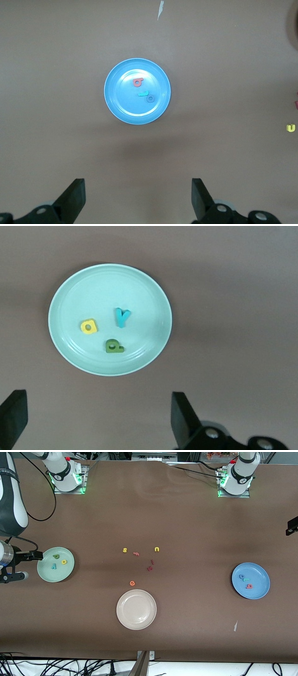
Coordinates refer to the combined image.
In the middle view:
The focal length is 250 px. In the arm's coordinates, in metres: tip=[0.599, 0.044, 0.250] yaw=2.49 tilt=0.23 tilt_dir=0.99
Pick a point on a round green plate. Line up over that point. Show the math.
Round green plate: at (110, 281)
Where the gripper would land: (106, 292)
Gap right in the image ≈ 0.006 m
Gap up in the image ≈ 0.020 m
Image right, in the arm's axes = (cos(yaw), sin(yaw)) = (cos(2.49), sin(2.49)) = (-0.795, 0.606)
Image up, in the arm's axes = (-sin(yaw), cos(yaw)) = (-0.606, -0.795)
Move = gap right · image right + gap up · image up = 0.006 · (-0.795, 0.606) + 0.020 · (-0.606, -0.795) = (-0.017, -0.012) m
Target = tip + move = (0.599, 0.044) + (-0.017, -0.012) = (0.582, 0.032) m
Distance to move = √((-0.017)² + (-0.012)²) = 0.021 m
Lined up before the move (within 0.02 m)? 0.021 ≥ 0.02, so no
